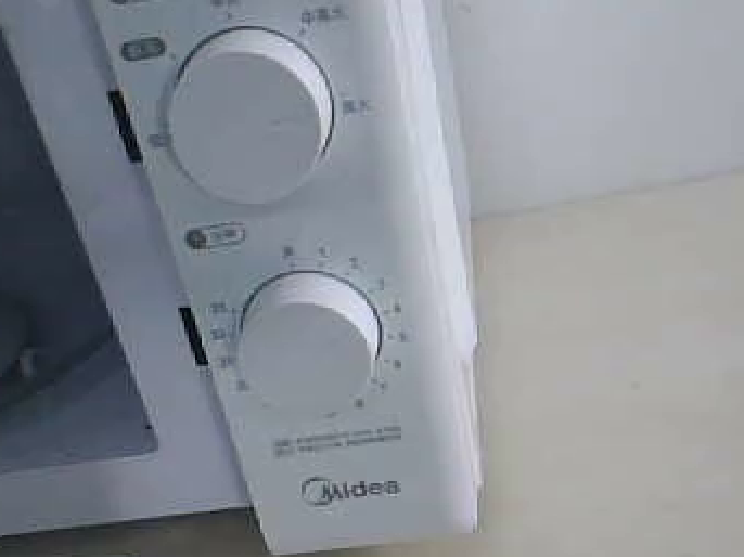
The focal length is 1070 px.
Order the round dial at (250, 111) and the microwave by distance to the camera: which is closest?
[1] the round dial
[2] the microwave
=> 1
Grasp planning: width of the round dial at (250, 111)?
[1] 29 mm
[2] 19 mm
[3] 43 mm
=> 3
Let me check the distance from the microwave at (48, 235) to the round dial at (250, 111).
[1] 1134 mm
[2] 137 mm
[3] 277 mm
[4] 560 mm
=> 3
